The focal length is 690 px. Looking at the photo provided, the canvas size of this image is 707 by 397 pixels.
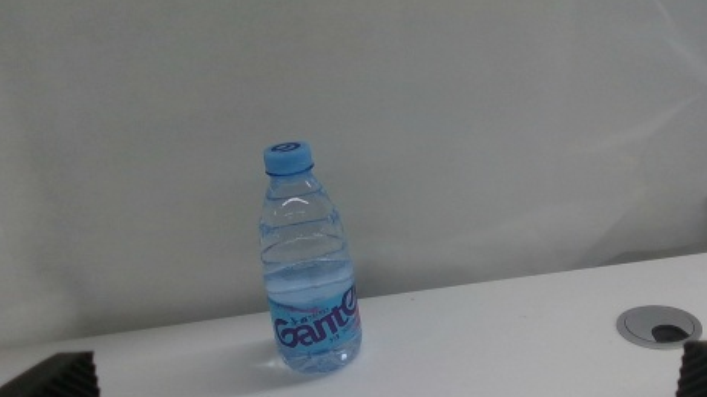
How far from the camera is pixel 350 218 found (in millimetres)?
611

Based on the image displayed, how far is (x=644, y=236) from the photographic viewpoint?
0.65 m

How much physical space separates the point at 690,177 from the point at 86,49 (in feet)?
1.74

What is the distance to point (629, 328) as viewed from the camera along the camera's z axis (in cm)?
50.4

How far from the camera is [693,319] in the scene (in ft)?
1.66

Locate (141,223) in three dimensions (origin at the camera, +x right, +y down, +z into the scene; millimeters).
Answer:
(-183, 21, 600)

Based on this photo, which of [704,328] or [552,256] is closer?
[704,328]

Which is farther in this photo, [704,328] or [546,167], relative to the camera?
[546,167]

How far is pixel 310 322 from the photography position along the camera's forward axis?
489 millimetres

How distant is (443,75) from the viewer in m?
0.57

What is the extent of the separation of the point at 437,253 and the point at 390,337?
116mm

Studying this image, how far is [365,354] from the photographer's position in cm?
52.3

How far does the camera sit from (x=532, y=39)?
1.867 ft

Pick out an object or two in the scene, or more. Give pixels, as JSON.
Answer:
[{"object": "water bottle", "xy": [307, 264]}]

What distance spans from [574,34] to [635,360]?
26.5 cm

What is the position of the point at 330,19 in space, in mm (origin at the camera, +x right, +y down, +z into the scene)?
(-18, -142, 551)

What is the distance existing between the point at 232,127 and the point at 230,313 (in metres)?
0.17
